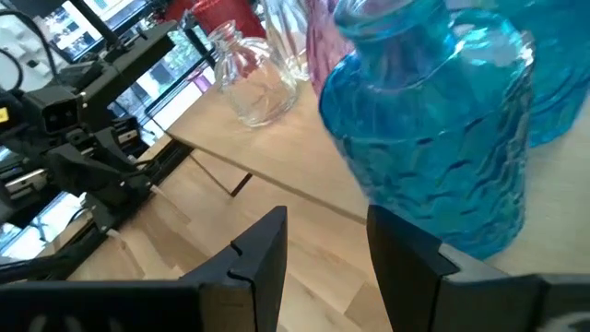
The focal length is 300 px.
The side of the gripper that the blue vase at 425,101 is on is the right.
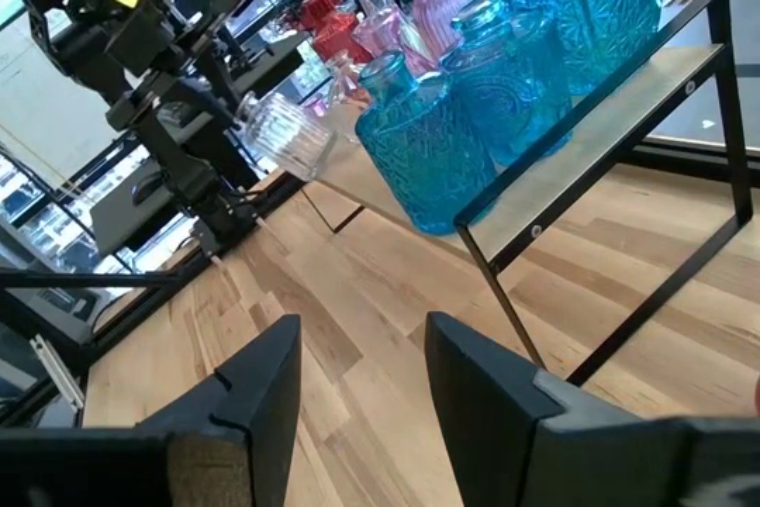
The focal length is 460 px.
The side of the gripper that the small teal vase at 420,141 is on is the right.
